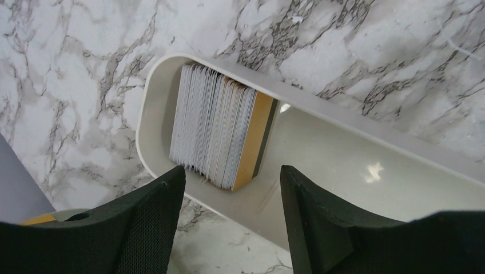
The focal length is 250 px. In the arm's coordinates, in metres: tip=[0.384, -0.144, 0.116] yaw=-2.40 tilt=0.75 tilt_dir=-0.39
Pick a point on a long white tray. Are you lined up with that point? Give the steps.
Long white tray: pixel (406, 179)
Where the gripper would land, going straight down: (273, 139)
Offset right in the image ~ 0.114 m
Offset up in the image ~ -0.026 m
Image right, in the arm's axes = (cos(yaw), sin(yaw)) = (cos(-2.40), sin(-2.40)) = (-0.737, -0.675)
Image up, in the arm's axes = (-sin(yaw), cos(yaw)) = (0.675, -0.737)
Move = offset right * image right + offset up * image up = 0.114 * (-0.737, -0.675) + (-0.026) * (0.675, -0.737) = (-0.102, -0.058) m
Goal = tip + move = (0.384, -0.144) + (-0.102, -0.058) = (0.282, -0.202) m
Length of the move = sqrt((-0.102)**2 + (-0.058)**2) = 0.117 m
Lined up (within 0.02 m)? 0.117 >= 0.02, so no
